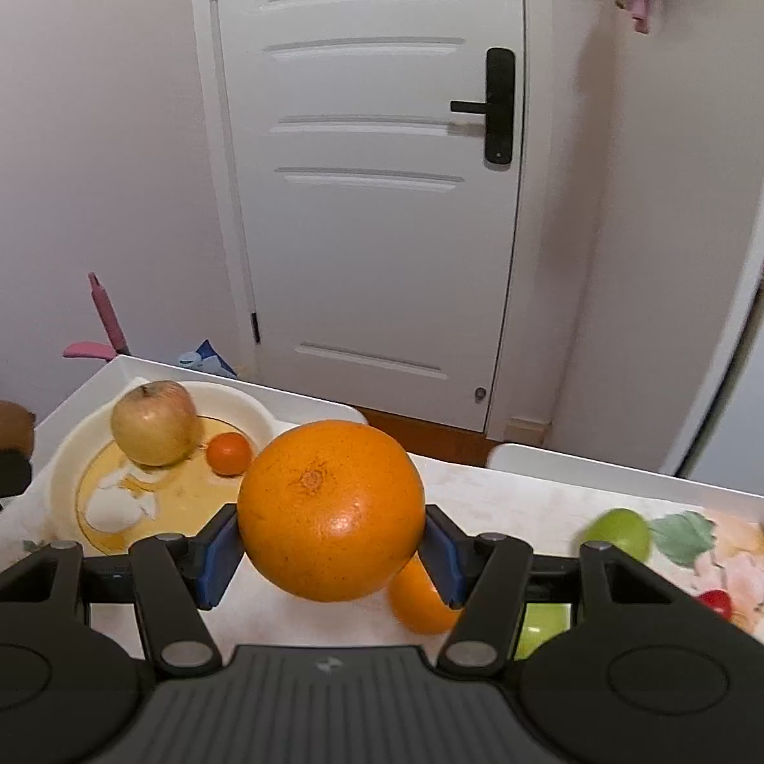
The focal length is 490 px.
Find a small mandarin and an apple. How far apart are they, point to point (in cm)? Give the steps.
Small mandarin: at (228, 453), depth ≈ 36.6 cm
Apple: at (156, 422), depth ≈ 35.5 cm
Gap across the image ≈ 6.0 cm
Depth gap = 36.6 − 35.5 = 1.1 cm
Total distance = √(gap across the image² + depth gap²) = √(6.0² + 1.1²) = 6.1 cm
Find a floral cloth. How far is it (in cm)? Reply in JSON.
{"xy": [730, 552], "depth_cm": 27.1}
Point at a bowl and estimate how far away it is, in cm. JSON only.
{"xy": [250, 400], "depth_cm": 40.9}
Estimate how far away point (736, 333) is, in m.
0.28
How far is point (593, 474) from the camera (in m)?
0.33
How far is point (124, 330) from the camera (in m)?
1.08
